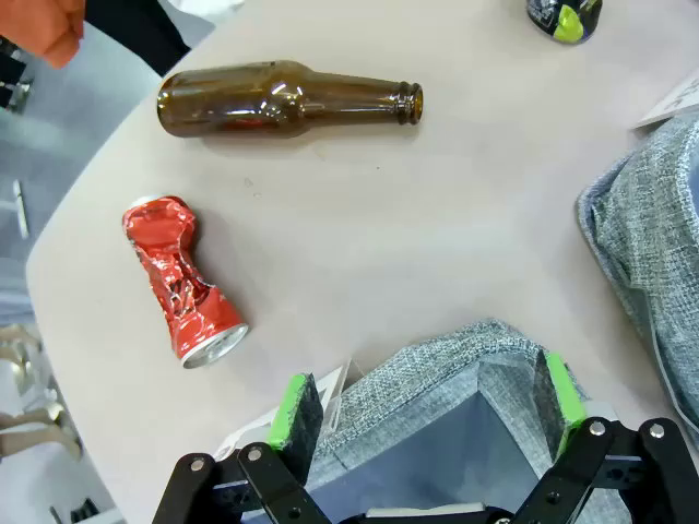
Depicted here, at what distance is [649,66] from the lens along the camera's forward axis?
0.671 feet

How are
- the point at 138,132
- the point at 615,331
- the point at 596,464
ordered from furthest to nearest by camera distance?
the point at 138,132 > the point at 615,331 > the point at 596,464

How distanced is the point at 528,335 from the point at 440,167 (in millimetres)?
119

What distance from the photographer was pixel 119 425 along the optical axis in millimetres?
304

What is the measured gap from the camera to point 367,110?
0.227 metres

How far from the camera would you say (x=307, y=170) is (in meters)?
0.270

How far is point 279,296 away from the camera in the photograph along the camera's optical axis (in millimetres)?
268

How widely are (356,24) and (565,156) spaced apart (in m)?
0.186

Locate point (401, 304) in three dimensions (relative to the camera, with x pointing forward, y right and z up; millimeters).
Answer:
(244, 32, -22)

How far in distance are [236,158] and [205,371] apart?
0.539 feet

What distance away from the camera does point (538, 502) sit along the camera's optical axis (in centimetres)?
6.1

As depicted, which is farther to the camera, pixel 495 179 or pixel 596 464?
pixel 495 179

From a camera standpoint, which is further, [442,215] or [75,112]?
[75,112]

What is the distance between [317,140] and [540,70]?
0.550 feet

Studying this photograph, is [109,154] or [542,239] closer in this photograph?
[542,239]

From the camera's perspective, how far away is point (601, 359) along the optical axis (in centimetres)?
20.5

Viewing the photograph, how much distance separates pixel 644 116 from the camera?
0.206 metres

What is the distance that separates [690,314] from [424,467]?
17.5 centimetres

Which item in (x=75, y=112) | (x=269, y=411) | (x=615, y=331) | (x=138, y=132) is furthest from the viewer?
(x=75, y=112)

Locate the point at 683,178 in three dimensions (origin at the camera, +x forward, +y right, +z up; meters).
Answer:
(0.111, 0.129, 0.035)

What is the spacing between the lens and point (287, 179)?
0.274 m

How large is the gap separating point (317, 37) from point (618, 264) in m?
0.272

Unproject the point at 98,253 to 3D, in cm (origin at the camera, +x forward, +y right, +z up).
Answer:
(32.6, -23.9, 1.3)
